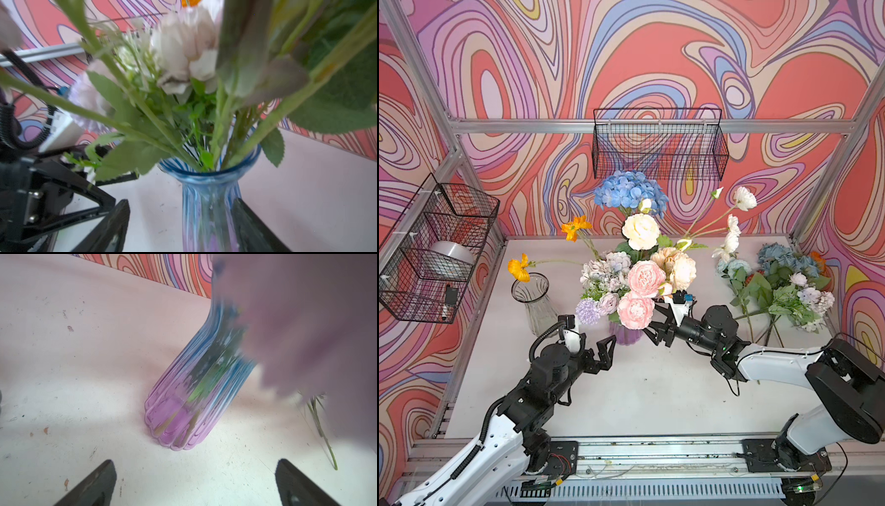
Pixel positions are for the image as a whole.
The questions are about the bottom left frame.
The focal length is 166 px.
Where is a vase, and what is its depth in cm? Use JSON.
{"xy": [187, 409], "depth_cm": 18.5}
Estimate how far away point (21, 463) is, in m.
0.172
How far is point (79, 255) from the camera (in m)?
0.439
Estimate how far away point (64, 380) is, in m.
0.236
